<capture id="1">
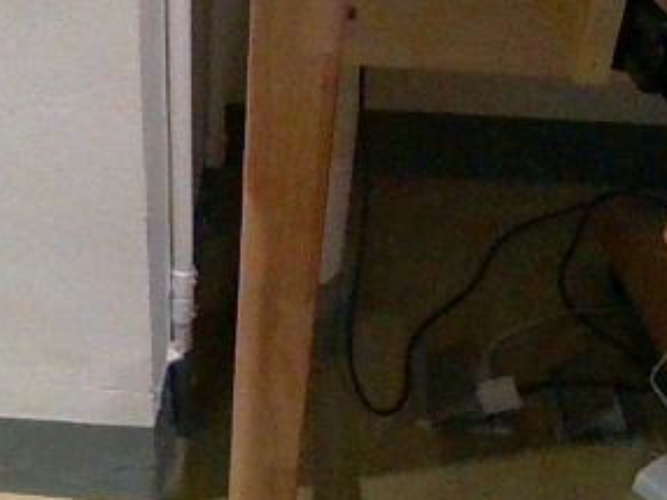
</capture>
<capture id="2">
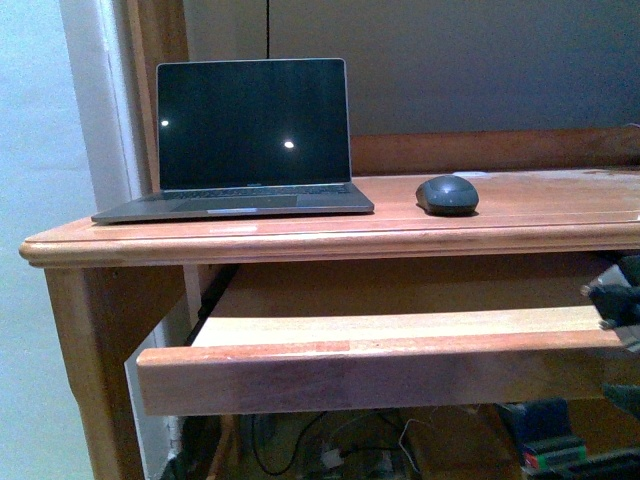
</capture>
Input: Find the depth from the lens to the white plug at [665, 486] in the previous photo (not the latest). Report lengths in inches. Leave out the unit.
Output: 41
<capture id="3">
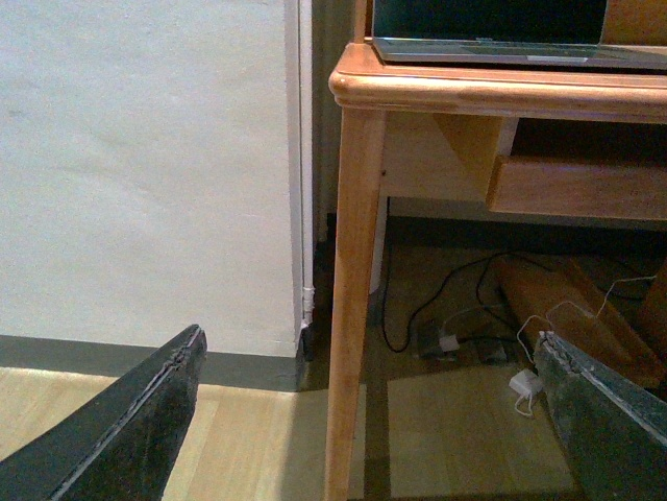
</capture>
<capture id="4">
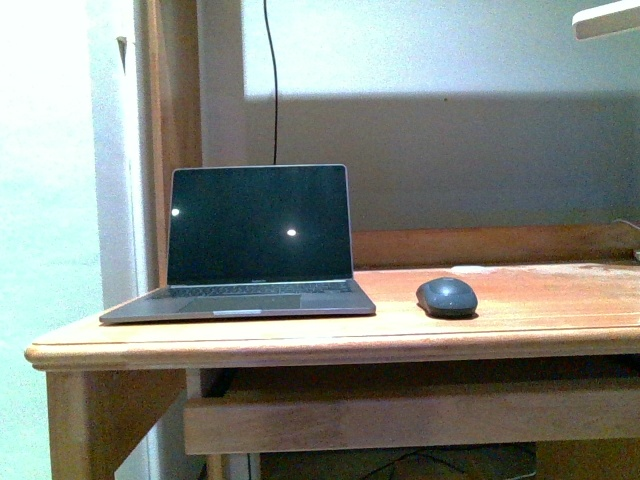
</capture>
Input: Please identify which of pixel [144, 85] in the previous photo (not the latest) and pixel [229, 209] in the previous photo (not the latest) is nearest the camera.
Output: pixel [144, 85] in the previous photo (not the latest)
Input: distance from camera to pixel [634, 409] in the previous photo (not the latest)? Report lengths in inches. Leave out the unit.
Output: 3
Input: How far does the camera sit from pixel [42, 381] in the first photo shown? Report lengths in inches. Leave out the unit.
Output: 35
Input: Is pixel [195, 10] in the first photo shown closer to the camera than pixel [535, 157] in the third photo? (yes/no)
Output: No
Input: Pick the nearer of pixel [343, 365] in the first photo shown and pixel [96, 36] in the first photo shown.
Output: pixel [96, 36] in the first photo shown
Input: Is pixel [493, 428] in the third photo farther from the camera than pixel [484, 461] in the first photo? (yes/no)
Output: No
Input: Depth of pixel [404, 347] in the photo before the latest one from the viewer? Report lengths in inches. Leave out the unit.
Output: 43
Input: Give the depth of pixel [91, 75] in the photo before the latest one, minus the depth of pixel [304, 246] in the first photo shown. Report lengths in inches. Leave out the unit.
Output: 8
